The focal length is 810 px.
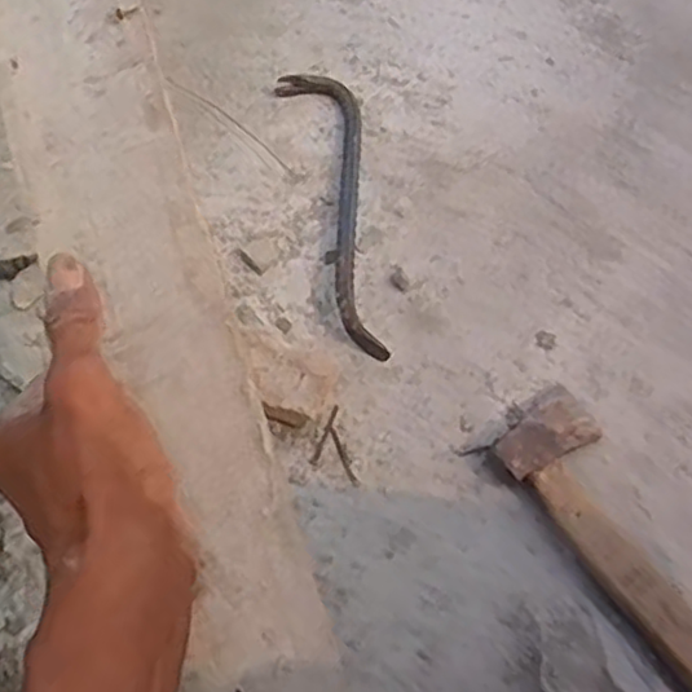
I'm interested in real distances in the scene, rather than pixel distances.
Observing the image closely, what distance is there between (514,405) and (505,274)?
0.384 ft

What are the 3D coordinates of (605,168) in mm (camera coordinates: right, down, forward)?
(248, -170, 756)

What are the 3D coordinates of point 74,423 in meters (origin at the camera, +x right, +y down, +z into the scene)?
(-0.101, 0.027, 0.311)

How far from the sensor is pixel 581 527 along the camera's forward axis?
61.1cm

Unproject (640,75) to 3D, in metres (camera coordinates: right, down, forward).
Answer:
(0.304, -0.279, 0.801)

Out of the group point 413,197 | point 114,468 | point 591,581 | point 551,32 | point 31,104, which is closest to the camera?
point 114,468

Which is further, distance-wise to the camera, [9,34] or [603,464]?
[603,464]

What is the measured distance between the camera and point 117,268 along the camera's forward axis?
0.377m

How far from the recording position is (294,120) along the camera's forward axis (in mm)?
781

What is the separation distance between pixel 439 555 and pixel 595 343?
0.217m

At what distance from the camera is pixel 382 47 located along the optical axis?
819 mm

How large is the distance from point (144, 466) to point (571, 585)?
1.314 ft

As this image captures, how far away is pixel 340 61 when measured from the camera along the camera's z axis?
0.812 meters

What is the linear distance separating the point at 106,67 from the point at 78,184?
0.060 metres

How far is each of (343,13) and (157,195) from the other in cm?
55.5

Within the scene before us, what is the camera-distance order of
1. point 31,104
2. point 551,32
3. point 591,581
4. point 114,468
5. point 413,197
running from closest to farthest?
1. point 114,468
2. point 31,104
3. point 591,581
4. point 413,197
5. point 551,32

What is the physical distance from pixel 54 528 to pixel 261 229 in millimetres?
457

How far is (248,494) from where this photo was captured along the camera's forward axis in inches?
14.32

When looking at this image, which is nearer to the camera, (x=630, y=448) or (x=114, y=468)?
(x=114, y=468)

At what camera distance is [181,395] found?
370mm

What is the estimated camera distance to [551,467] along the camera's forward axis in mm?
629

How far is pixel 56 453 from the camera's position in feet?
1.032

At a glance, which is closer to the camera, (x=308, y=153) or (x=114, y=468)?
(x=114, y=468)
